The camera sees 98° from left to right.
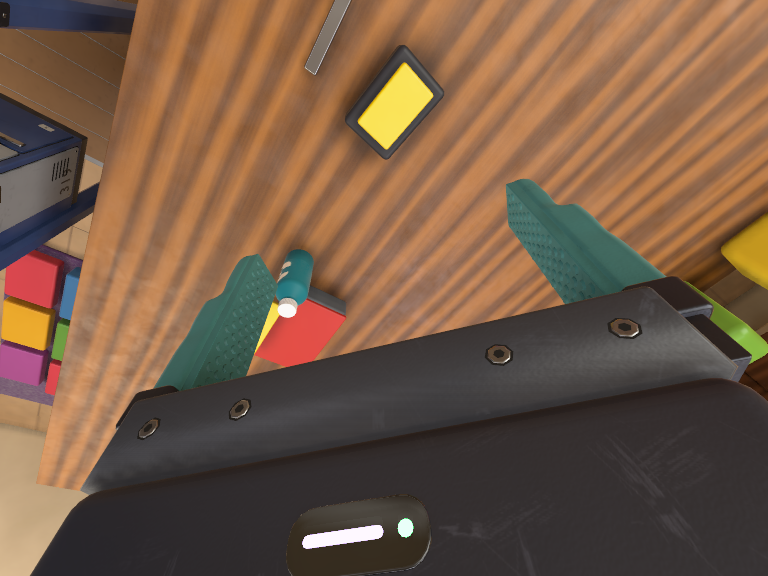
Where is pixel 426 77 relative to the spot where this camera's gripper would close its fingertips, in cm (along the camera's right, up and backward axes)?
(6.1, 27.3, -32.0)

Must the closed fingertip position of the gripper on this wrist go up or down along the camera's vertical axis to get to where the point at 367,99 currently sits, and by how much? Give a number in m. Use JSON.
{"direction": "up", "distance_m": 0.248}

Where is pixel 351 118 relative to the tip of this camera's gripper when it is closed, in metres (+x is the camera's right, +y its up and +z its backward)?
(-0.047, 0.228, -0.343)

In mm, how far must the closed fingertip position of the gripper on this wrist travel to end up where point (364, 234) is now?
512

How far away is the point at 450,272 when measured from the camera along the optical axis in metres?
0.722

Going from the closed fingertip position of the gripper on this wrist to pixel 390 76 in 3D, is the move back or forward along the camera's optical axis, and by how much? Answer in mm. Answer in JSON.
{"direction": "forward", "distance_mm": 316}

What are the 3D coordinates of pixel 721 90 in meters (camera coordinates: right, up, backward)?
(0.551, 0.322, -0.548)

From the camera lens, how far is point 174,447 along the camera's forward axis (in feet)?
0.207

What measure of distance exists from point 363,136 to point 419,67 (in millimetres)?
119

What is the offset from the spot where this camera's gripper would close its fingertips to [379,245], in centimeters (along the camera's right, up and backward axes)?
(-0.8, 6.3, -52.1)

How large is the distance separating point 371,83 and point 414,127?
0.086 m

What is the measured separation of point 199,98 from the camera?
0.505 m

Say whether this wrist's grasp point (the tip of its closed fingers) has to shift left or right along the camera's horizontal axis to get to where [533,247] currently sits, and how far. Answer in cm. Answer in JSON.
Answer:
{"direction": "right", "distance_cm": 5.5}

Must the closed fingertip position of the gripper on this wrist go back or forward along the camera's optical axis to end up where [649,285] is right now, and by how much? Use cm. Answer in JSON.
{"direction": "back", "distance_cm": 7.6}

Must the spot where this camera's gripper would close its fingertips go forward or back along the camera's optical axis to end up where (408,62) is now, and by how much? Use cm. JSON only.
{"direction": "forward", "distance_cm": 30.8}

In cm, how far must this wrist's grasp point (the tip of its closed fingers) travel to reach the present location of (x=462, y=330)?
9.2

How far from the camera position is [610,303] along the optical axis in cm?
6.1

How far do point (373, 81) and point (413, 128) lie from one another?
0.279 ft

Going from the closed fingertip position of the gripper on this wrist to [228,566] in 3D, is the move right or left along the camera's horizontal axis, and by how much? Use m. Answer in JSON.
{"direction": "left", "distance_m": 0.020}

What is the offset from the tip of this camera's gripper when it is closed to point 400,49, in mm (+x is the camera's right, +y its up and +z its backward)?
(23, 299, -300)
